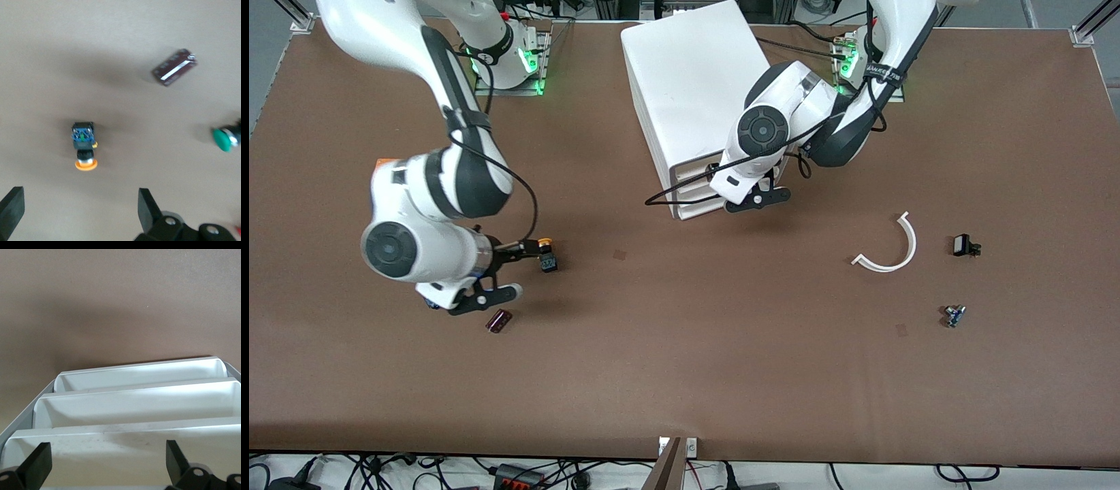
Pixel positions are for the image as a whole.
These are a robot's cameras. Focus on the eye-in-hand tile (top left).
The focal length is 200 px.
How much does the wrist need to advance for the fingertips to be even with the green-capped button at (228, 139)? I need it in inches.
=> 5.1 in
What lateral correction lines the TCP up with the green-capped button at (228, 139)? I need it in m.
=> 0.214 m to the right
